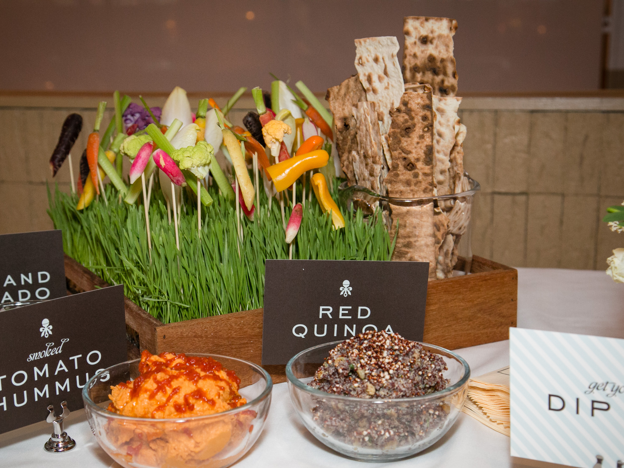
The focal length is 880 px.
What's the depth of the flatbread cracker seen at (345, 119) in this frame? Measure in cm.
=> Somewhere near 107.6 centimeters.
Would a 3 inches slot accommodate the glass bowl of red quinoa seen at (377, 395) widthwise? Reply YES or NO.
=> NO.
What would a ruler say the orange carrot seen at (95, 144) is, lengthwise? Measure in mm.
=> Around 120 millimeters long.
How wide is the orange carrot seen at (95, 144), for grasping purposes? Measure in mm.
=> 18 millimeters, roughly.
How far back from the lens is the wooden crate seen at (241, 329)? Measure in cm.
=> The depth is 93.5 centimeters.
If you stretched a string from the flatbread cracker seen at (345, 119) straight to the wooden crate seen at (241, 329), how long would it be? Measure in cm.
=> approx 31.0 centimeters
